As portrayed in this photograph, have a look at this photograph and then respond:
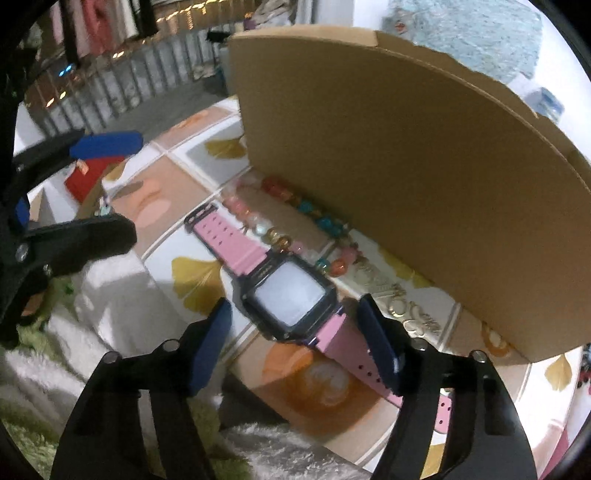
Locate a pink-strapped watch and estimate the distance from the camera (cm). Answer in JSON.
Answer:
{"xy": [291, 295], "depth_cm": 10.5}

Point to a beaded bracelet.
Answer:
(280, 221)

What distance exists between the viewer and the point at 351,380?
89 mm

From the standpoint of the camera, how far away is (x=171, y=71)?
4.994 feet

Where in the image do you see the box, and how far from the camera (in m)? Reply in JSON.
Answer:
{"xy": [406, 147], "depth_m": 0.077}

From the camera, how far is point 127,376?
4.8 cm

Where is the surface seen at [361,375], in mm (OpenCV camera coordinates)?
(32, 61, 90)

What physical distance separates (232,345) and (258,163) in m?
0.124

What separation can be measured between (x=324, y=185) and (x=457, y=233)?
79mm

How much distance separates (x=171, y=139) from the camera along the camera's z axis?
188 mm

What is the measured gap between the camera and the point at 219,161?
0.548ft

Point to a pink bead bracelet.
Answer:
(338, 267)

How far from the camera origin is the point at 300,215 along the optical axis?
0.462 ft

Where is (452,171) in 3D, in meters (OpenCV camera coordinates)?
(0.061, -0.028, 0.069)

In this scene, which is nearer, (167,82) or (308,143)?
(308,143)

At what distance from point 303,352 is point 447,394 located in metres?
0.082

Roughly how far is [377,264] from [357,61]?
0.104 metres

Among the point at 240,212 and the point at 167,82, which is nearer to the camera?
the point at 240,212

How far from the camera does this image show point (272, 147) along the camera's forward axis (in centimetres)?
13.6

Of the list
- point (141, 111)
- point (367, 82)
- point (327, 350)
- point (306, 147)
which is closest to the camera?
point (367, 82)

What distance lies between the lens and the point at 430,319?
0.104 metres
